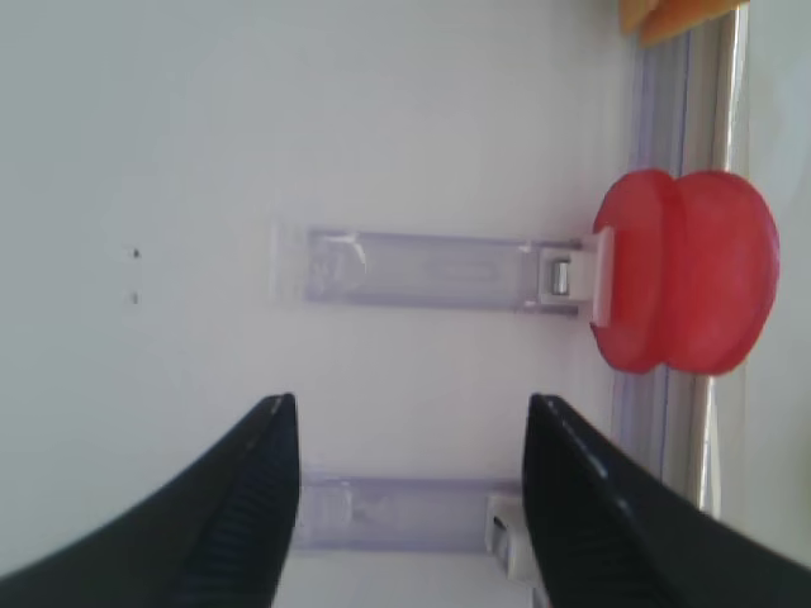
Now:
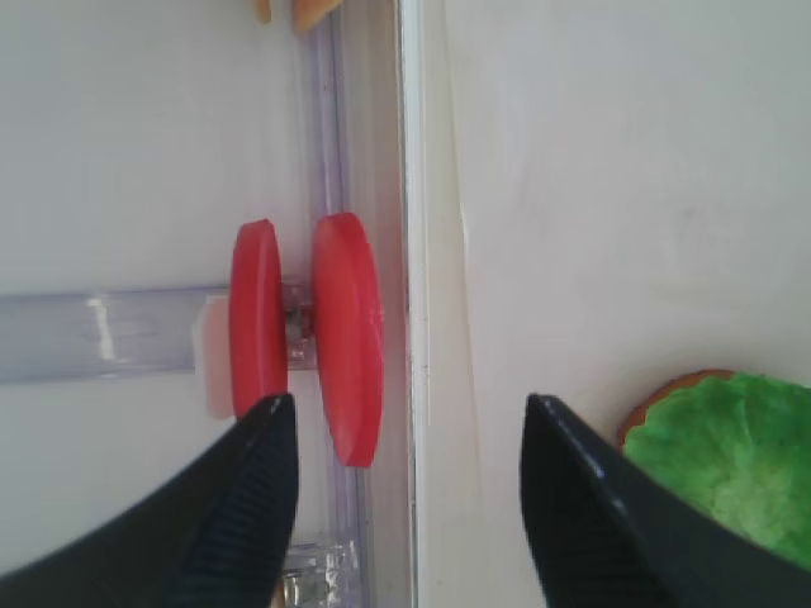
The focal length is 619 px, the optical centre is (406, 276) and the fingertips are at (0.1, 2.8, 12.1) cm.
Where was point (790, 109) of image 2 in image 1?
out of view
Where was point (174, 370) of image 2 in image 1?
[505, 310]
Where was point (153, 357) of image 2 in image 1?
[491, 296]
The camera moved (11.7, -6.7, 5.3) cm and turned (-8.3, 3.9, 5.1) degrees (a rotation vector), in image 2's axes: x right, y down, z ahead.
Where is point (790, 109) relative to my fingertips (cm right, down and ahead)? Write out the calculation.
Same point in image 1: out of view, so can't triangulate
Estimated depth ≈ 25.3 cm
Right of the camera ≈ 15.5 cm
Down from the camera ≈ -6.7 cm
Offset = (right, down, depth) - fingertips = (15.5, -6.7, 25.3) - (0.1, 2.8, 12.1) = (15.4, -9.5, 13.2) cm
Would the fingertips close on that exact spot? no
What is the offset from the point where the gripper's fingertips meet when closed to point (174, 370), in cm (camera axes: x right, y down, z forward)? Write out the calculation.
Same point in image 1: (505, 310)
Lens distortion: small
Without the rotation = (505, 310) rotated by (8.3, -3.9, -5.1) degrees = (461, 213)
Shift in x = 461 - 174 = 287 px
Pixels from centre = 461 - 406 = 55 px
Depth = (focal length · move right - pixels from centre · move ahead) / shift = (619 · 11.7 - 55 · 5.3) / 287 = (7242.3 - 291.5) / 287 = 6950.8 / 287 = 24.2 cm
Right of the camera = (x - centre x) · depth / focal length = (174 - 406) · 24.2 / 619 = -9.1 cm
Down from the camera = (y - centre y) · depth / focal length = (370 - 276) · 24.2 / 619 = 3.7 cm
Offset = (right, down, depth) - fingertips = (-9.1, 3.7, 24.2) - (0.1, 2.8, 12.1) = (-9.2, 0.9, 12.1) cm
Would the fingertips close on that exact spot? no
